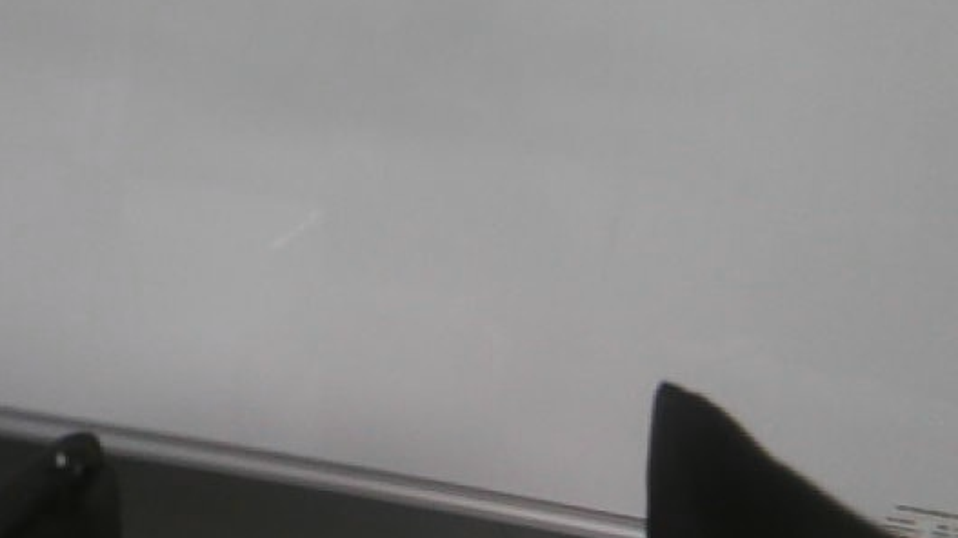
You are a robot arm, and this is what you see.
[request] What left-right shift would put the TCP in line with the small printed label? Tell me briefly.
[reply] 0.249 meters to the right, roughly.
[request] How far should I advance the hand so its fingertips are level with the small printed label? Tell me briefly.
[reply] Close to 0.232 meters.
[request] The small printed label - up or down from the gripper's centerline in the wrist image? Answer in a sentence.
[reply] Move down in the image.
